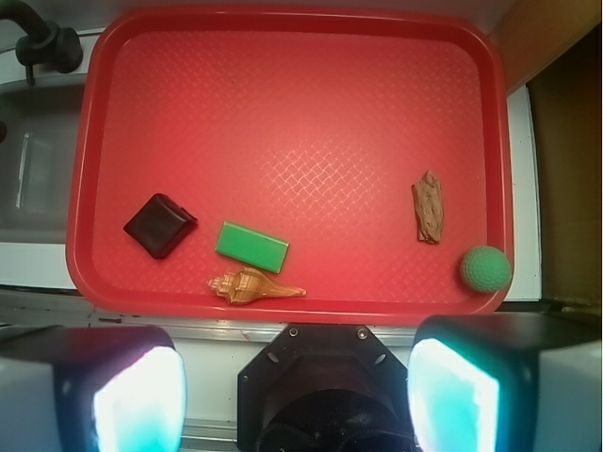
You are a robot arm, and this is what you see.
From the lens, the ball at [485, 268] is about 26.4 cm away.
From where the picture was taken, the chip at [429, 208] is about 29.2 cm away.
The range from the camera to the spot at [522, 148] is 30.5 cm.
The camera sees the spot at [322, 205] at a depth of 29.6 cm.
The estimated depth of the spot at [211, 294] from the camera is 28.7 cm.
